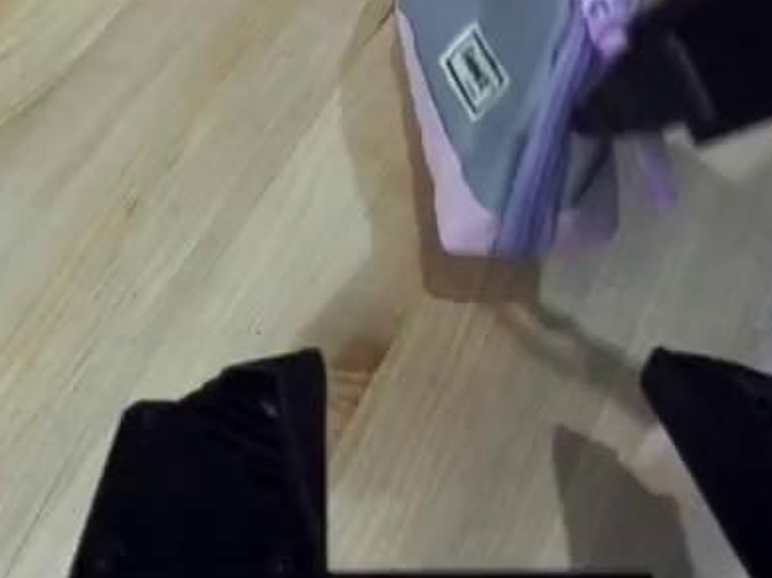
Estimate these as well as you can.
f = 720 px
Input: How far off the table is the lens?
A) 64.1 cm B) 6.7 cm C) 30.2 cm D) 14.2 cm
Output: C) 30.2 cm
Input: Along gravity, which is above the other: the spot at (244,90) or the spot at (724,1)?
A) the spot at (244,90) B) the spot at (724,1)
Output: B) the spot at (724,1)
